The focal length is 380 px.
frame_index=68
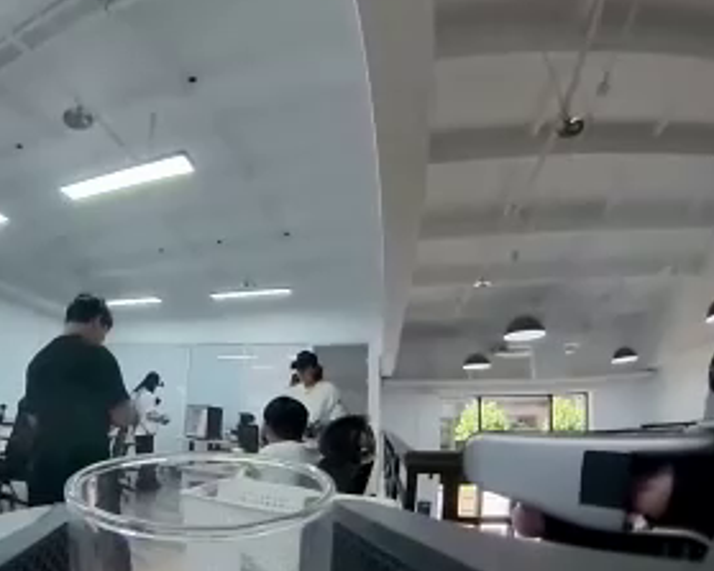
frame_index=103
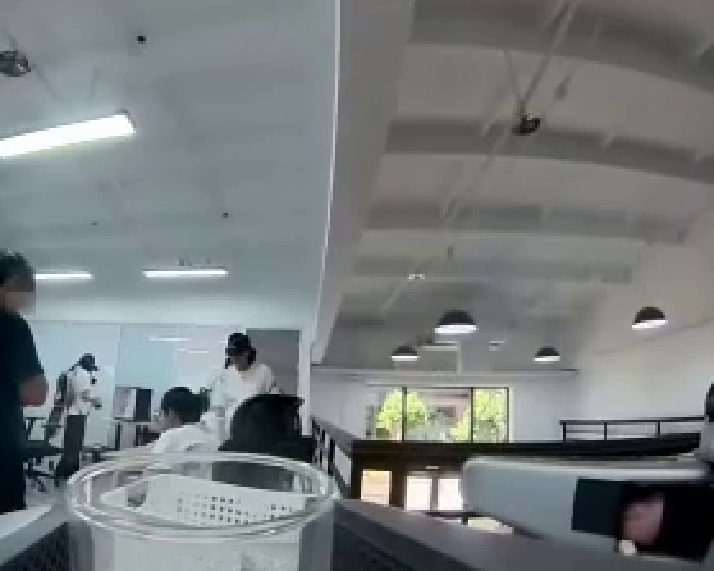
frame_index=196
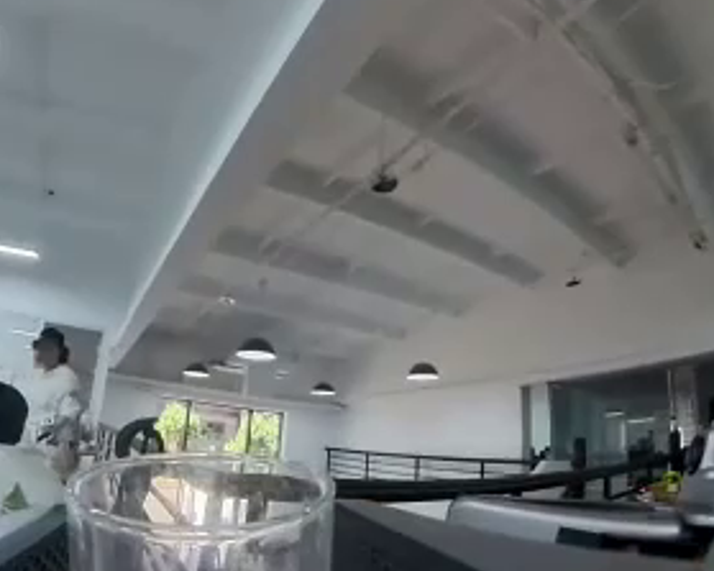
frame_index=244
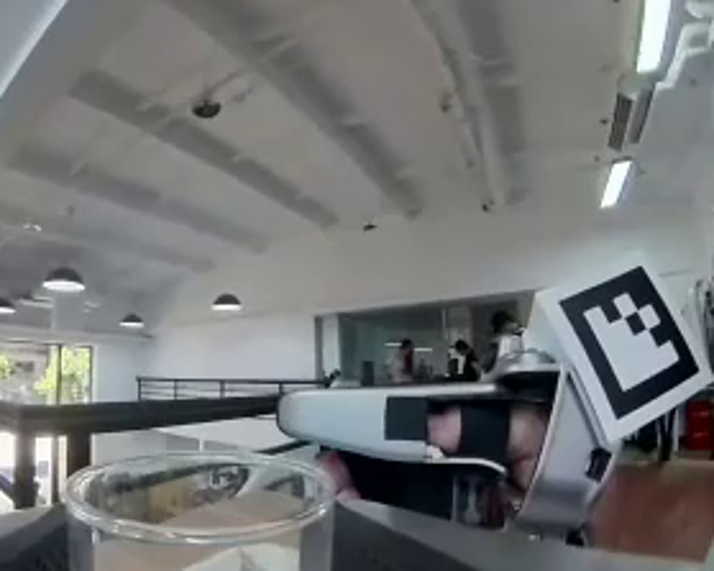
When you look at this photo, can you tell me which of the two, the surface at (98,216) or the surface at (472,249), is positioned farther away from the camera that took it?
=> the surface at (472,249)
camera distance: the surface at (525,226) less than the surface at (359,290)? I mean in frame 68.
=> yep
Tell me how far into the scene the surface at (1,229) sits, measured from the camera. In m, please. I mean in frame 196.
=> 3.83 meters
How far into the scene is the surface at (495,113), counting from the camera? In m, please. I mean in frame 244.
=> 3.97 meters
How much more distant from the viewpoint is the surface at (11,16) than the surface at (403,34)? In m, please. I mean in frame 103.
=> 0.55 meters
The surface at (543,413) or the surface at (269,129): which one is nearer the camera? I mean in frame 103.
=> the surface at (269,129)
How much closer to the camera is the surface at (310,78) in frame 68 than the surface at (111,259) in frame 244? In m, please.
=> 3.16 meters
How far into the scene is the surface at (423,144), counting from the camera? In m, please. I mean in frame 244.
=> 4.74 meters
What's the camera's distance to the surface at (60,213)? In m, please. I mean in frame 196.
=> 3.81 meters
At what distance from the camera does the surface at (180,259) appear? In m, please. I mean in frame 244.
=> 6.84 meters
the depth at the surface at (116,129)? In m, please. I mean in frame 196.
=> 2.86 meters
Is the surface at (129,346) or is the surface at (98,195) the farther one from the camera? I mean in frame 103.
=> the surface at (129,346)
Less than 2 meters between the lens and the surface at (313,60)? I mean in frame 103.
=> nope
